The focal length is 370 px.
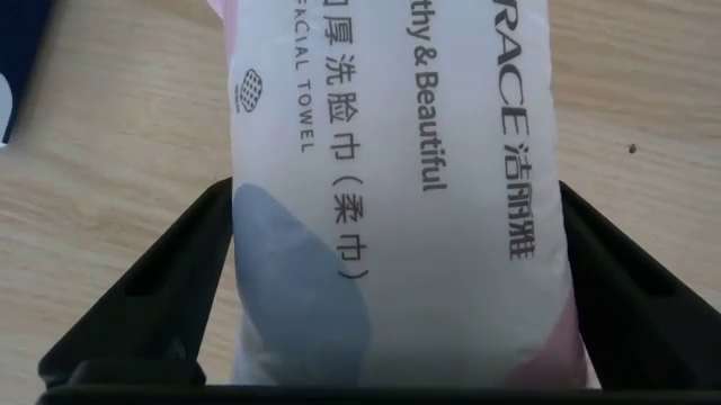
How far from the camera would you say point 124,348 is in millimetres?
65

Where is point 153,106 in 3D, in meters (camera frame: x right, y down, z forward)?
(-0.100, -0.047, 0.180)

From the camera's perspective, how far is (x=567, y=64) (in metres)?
0.176

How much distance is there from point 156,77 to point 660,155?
0.245 meters

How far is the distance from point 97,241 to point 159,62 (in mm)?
92

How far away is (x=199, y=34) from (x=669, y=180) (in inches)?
9.29

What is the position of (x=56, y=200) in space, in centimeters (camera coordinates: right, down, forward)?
(-14.6, 0.0, 17.8)

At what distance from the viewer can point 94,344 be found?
0.212 feet

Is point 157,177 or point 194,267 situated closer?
point 194,267

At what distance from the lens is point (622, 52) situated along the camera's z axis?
0.176 meters

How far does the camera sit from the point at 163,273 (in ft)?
0.272

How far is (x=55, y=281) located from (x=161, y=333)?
148 mm

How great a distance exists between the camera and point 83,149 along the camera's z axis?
179mm

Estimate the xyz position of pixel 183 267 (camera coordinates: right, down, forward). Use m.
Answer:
(-0.040, 0.015, 0.084)

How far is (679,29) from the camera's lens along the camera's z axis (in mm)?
176

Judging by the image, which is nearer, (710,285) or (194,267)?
(194,267)

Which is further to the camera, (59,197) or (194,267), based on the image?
(59,197)

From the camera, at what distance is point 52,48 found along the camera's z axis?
7.31 inches

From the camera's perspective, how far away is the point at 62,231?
176mm

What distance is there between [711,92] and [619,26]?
0.052m

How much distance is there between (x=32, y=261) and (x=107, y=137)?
69mm
